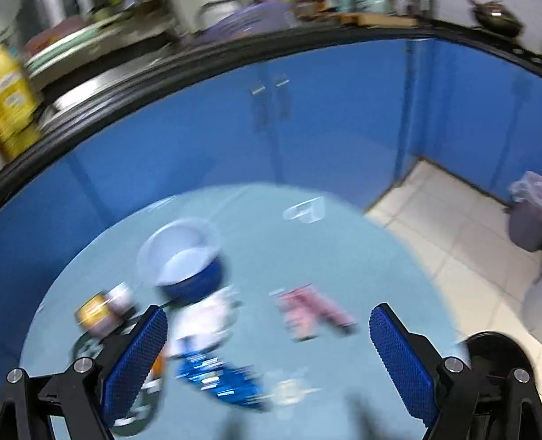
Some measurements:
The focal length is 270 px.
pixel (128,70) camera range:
0.664m
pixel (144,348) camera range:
0.083m
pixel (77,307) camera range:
0.291m
